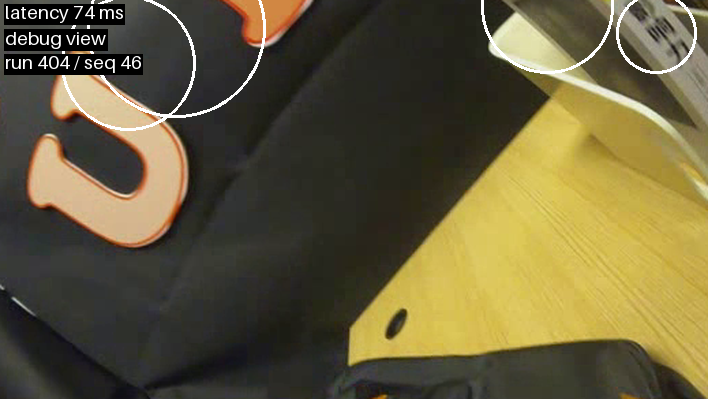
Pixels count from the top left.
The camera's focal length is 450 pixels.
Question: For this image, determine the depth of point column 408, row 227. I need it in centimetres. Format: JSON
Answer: {"estimate_cm": 72.9}

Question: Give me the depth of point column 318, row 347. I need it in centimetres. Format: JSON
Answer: {"estimate_cm": 86.3}

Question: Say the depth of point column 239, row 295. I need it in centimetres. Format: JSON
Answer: {"estimate_cm": 79.1}

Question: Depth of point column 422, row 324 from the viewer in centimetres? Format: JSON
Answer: {"estimate_cm": 57.1}

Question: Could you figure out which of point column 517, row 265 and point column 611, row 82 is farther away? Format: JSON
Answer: {"estimate": "point column 517, row 265"}

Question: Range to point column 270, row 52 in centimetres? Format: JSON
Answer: {"estimate_cm": 59.3}

